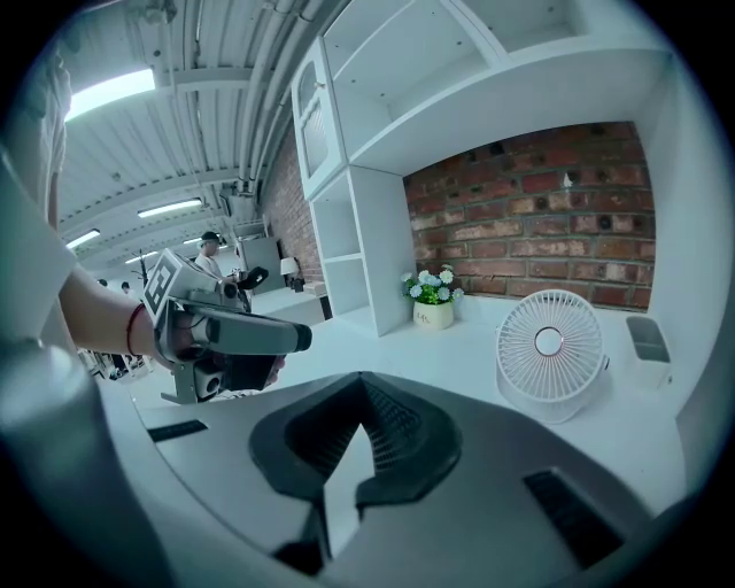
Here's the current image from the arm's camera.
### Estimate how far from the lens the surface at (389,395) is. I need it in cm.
8.3 centimetres

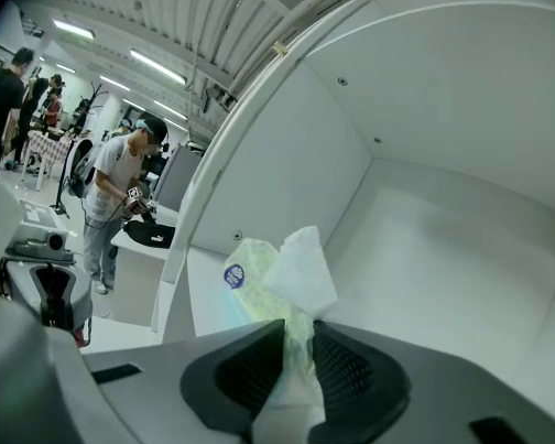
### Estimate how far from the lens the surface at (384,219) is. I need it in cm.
26.0 centimetres

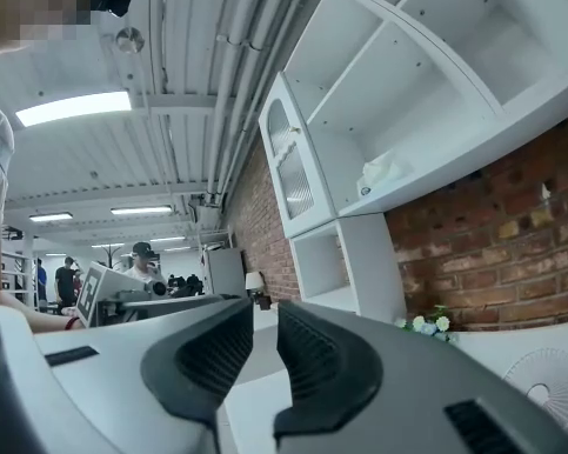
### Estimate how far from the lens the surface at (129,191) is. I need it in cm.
253.1 centimetres

